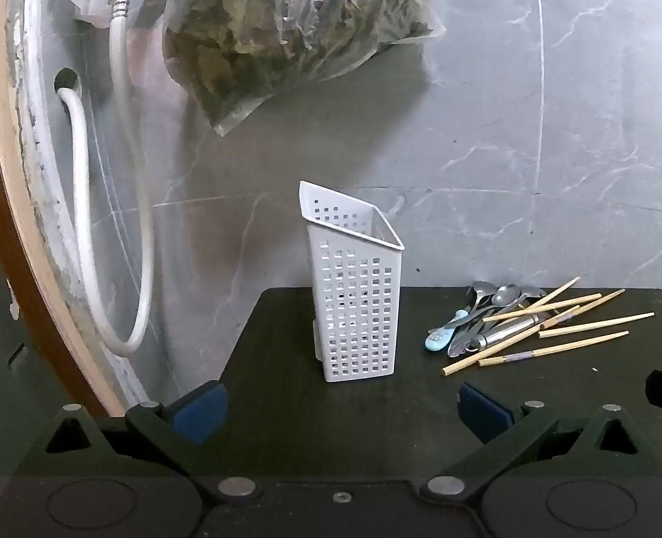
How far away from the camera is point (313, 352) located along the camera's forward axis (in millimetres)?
402

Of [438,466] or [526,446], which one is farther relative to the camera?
[438,466]

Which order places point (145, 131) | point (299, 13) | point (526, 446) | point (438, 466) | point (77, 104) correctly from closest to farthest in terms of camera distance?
1. point (526, 446)
2. point (299, 13)
3. point (438, 466)
4. point (77, 104)
5. point (145, 131)

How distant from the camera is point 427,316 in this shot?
443 millimetres

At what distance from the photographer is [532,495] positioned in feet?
0.16

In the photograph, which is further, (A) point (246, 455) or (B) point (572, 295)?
(B) point (572, 295)

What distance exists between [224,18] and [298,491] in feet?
0.91

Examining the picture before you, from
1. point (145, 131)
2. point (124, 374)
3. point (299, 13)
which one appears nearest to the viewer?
point (299, 13)

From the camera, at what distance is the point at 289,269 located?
506 millimetres

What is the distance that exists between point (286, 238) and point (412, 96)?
0.809 feet

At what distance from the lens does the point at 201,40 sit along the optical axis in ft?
0.70

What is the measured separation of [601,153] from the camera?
381 millimetres

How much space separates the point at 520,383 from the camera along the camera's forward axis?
0.33 meters

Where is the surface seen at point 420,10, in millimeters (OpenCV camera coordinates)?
(77, -235, 254)

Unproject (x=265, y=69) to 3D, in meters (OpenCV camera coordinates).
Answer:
(-0.053, -0.159, 0.249)

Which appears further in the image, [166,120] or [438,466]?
[166,120]

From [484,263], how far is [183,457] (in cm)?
48.1

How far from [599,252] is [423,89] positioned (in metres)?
0.36

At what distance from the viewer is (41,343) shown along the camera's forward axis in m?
0.39

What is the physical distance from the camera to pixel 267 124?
40.9 cm

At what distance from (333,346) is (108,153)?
41.9cm

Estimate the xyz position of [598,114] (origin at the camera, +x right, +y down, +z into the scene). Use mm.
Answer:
(362, -223, 356)

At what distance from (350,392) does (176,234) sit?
1.092 feet
